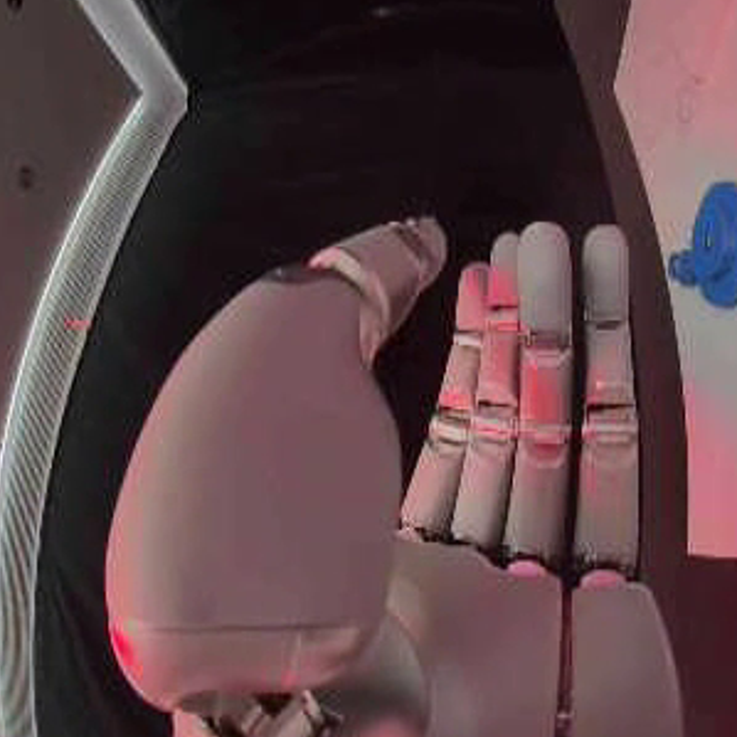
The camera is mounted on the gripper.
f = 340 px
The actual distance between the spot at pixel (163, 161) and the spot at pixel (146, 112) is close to 0.25 m.
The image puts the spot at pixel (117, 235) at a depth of 1.26 m.
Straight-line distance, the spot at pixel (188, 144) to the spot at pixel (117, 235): 0.49 m.
